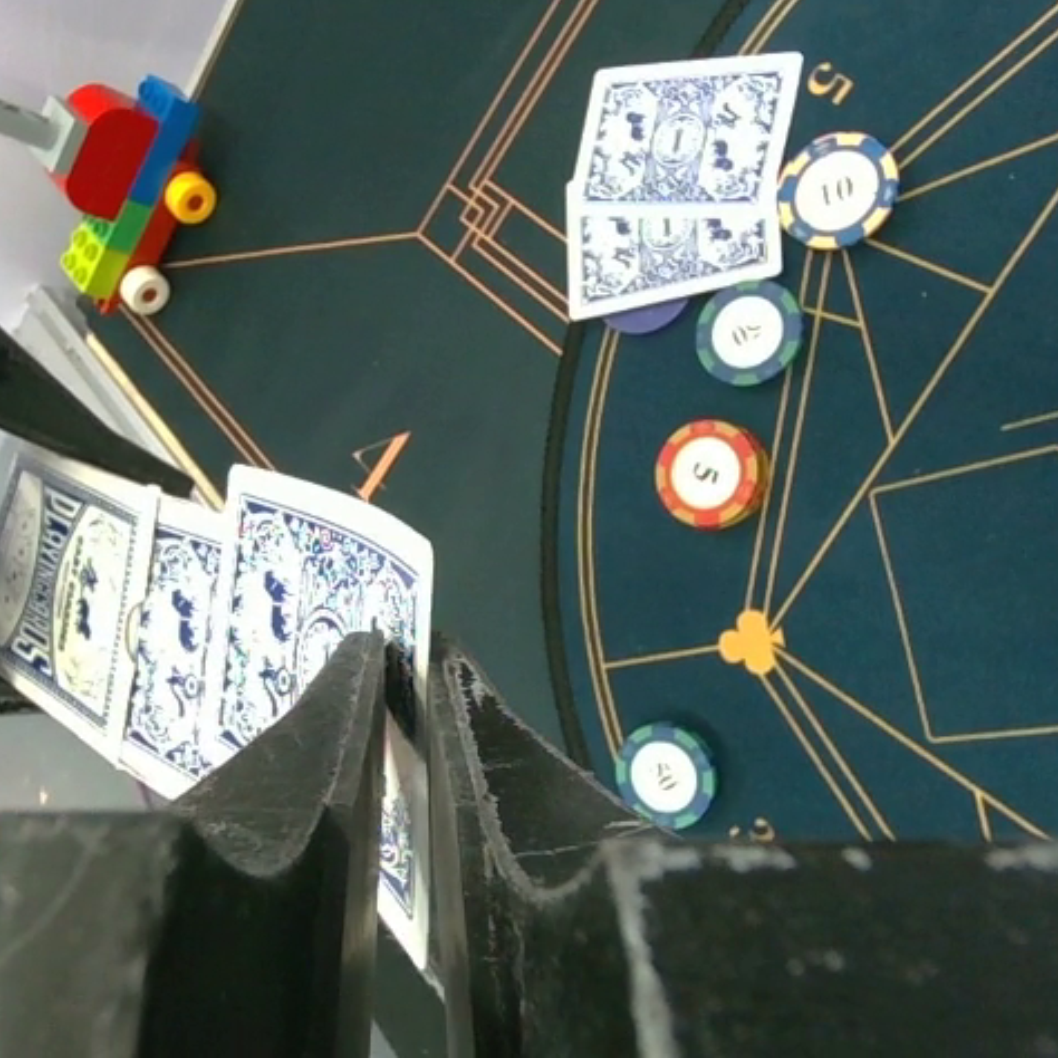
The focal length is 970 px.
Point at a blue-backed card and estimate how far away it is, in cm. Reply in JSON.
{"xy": [56, 590], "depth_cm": 24.6}
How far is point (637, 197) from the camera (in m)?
0.40
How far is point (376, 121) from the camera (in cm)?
49.9
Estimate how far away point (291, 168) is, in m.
0.54
